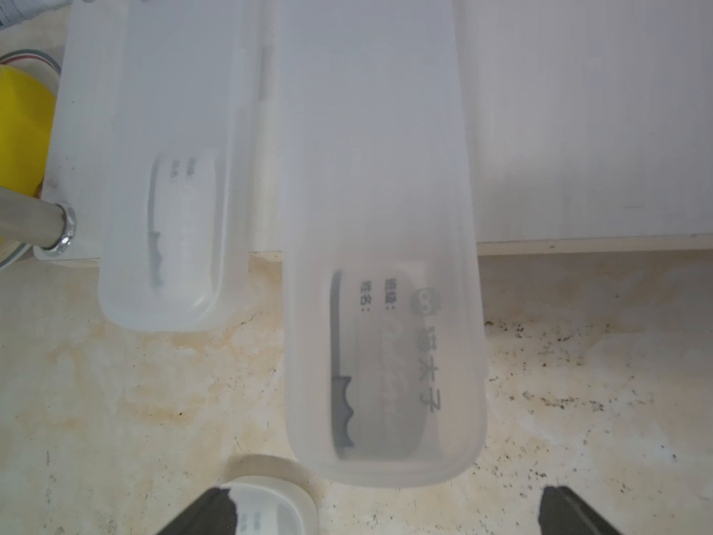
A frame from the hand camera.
Seen from the wrist camera, the outermost frosted case at 381,291 sits off the gripper axis vertically, at 1.4 inches up.
Looking through the camera, the outermost frosted case at 381,291 is about 4.8 inches away.
